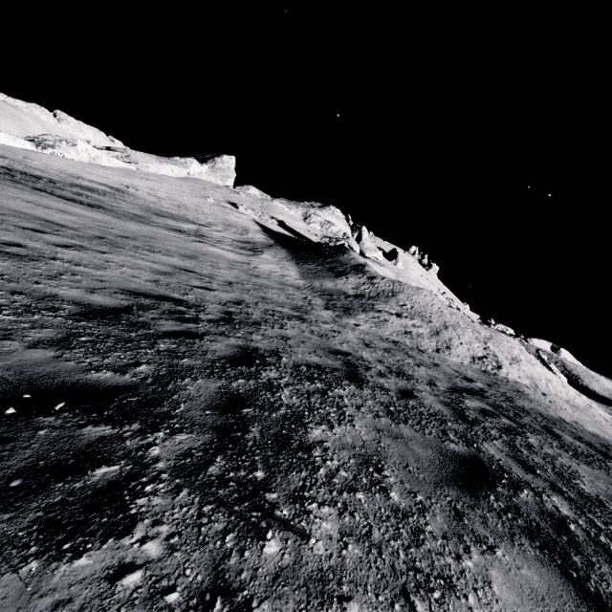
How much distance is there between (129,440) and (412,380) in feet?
21.3

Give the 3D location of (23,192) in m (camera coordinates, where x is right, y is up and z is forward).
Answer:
(-10.05, 4.03, 10.88)

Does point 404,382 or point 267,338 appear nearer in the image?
point 267,338

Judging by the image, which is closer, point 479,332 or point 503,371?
point 503,371

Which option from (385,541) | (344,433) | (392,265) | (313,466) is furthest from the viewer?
(392,265)

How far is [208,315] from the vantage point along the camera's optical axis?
20.5 ft

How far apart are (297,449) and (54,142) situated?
35211mm

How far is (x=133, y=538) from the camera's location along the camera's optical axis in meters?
1.44

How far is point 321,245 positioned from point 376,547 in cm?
2994

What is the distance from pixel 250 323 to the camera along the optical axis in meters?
6.75

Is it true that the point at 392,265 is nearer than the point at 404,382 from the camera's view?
No

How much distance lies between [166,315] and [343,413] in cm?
348

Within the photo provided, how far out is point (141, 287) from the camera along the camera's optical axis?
20.5 feet

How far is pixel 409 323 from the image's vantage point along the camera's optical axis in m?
16.0

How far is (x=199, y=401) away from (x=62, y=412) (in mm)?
1015

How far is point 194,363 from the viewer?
366 cm

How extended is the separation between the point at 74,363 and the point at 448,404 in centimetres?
619

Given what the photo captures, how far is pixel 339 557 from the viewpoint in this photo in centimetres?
169

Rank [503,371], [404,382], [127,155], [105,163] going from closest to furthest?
[404,382] → [503,371] → [105,163] → [127,155]

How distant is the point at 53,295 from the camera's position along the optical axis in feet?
14.1

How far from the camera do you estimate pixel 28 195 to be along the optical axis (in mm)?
10789

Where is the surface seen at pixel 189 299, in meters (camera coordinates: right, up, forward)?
(-2.57, 0.14, 6.77)

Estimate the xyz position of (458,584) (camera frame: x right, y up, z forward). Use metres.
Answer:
(0.90, -1.64, 1.80)
